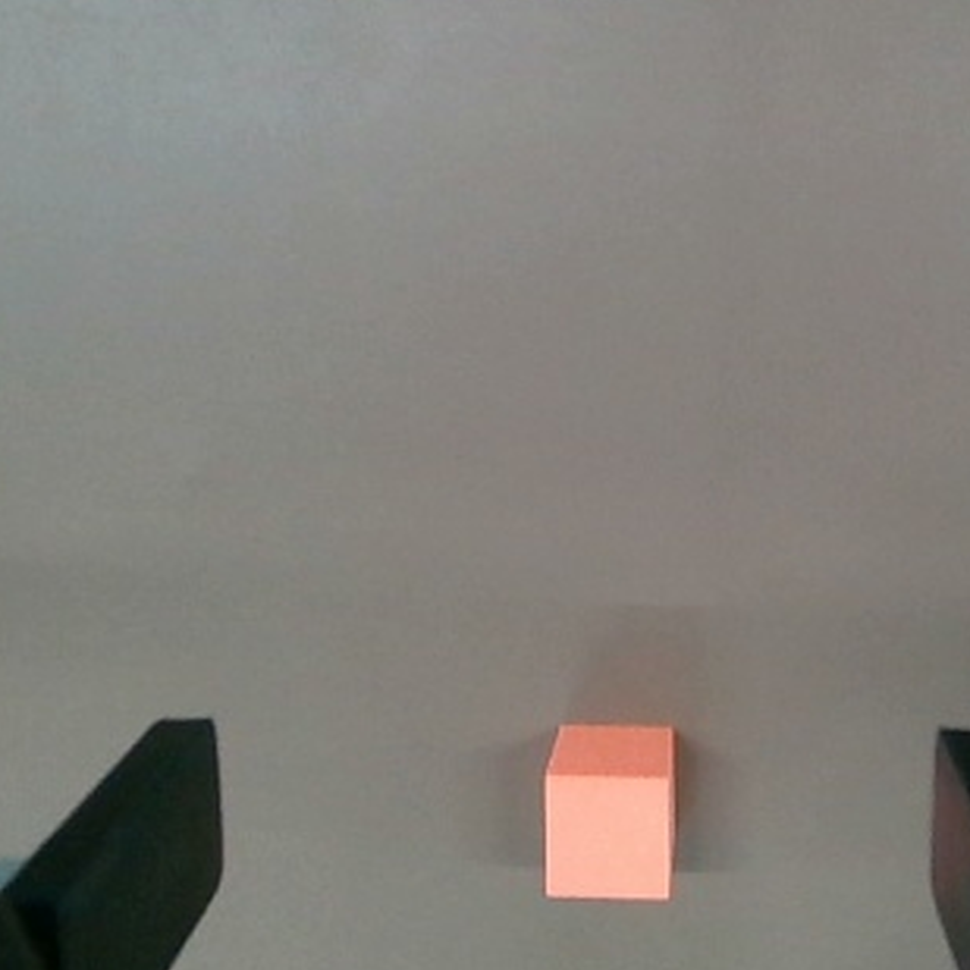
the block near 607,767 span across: 63 mm
